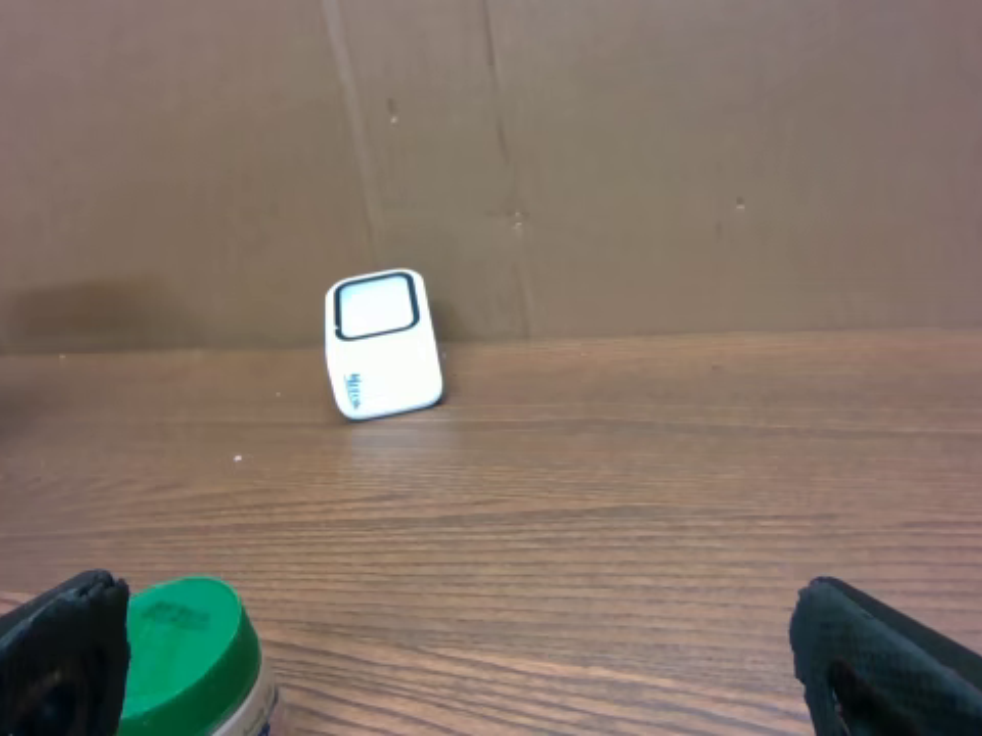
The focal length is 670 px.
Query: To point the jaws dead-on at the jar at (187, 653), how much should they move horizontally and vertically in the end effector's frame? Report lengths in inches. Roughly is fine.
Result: left by 4, then down by 5
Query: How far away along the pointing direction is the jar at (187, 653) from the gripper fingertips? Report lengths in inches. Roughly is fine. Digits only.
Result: 4
